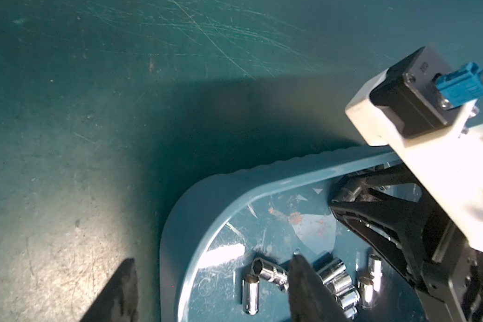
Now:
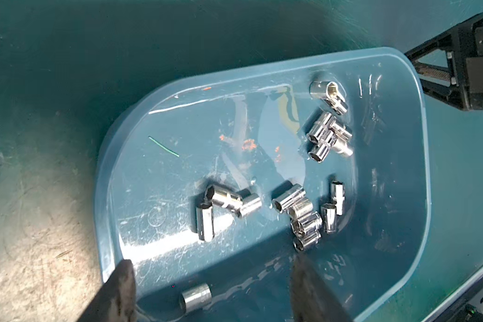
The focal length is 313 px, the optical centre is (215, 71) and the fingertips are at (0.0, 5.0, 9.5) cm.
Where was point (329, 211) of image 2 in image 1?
[366, 287]
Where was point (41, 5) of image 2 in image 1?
[124, 87]
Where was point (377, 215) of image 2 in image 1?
[408, 298]
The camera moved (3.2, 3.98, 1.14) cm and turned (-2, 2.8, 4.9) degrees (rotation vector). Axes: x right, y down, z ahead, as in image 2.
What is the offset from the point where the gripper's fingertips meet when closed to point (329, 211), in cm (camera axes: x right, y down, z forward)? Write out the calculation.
Same point in image 1: (366, 287)
Lens distortion: small, but non-square pixels can throw off triangulation
Estimated depth ≈ 26.5 cm
Right of the camera ≈ 9.7 cm
Down from the camera ≈ 11.0 cm
Offset = (right, down, depth) - fingertips = (9.7, 11.0, 26.5) - (0.0, 5.0, 9.5) = (9.7, 6.0, 17.0) cm
Is that point where the fingertips would close? no
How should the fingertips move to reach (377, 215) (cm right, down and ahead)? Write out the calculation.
Same point in image 1: (408, 298)
Lens distortion: small, but non-square pixels can throw off triangulation
Estimated depth ≈ 26.4 cm
Right of the camera ≈ 13.7 cm
Down from the camera ≈ 11.3 cm
Offset = (right, down, depth) - fingertips = (13.7, 11.3, 26.4) - (0.0, 5.0, 9.5) = (13.7, 6.3, 16.9) cm
Is that point where the fingertips would close? no
